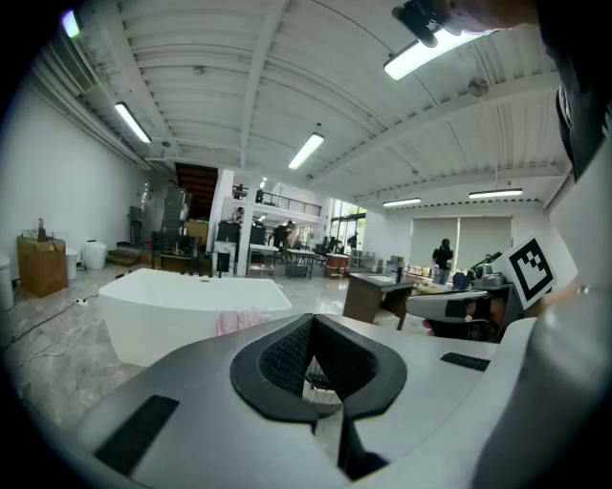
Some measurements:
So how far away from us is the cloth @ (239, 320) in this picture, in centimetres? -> I'd say 81.6 cm.
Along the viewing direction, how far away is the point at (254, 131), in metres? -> About 2.158 m from the camera.
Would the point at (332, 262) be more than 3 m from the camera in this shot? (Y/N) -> Y
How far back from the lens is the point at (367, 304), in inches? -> I'd estimate 57.8 in.
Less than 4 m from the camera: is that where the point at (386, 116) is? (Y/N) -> Y
